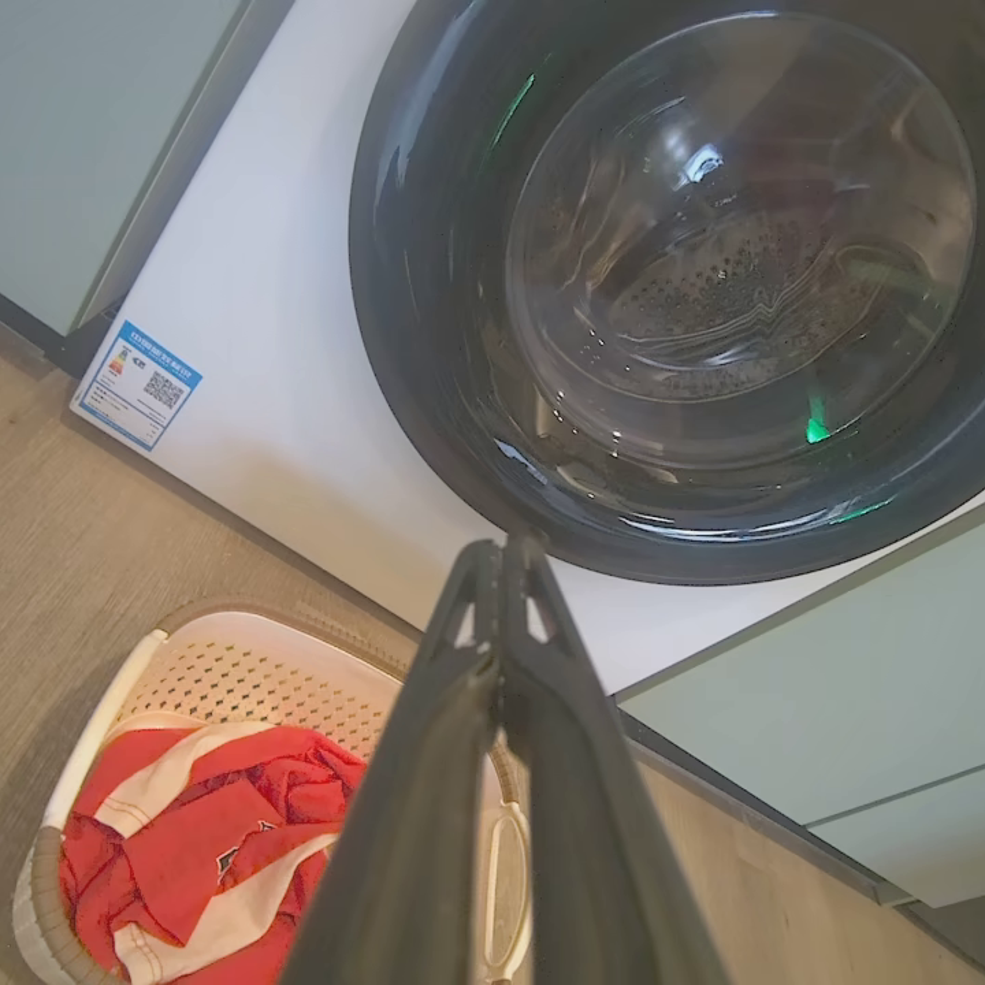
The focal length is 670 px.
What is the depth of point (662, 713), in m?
0.784
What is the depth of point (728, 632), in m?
0.667
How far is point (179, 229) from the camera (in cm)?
45.4
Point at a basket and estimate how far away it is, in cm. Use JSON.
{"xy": [237, 665], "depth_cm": 48.0}
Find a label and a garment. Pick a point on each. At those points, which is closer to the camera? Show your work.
Label: pixel (145, 381), depth ≈ 53.6 cm
Garment: pixel (212, 802), depth ≈ 43.6 cm
Depths: 43.6 < 53.6
Closer to the camera: garment
